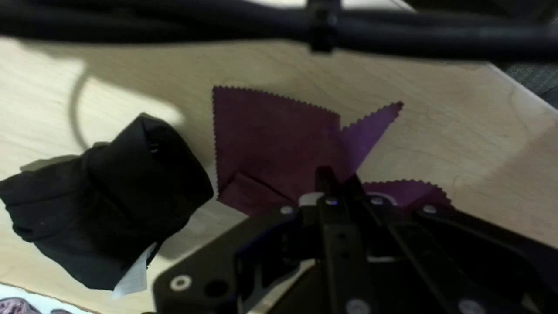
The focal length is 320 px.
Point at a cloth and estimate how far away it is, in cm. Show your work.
Pixel: (101, 204)
Edges: (35, 245), (202, 167)
Size in the image = sqrt((202 - 35)**2 + (245 - 167)**2) = 184 px
True size ~ 11.9 cm
Depth = focal length * true size / size in the image = 320 * 11.9 / 184 = 20.7 cm
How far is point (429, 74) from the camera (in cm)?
20.3
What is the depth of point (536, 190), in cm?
25.1
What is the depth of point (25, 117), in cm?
21.9
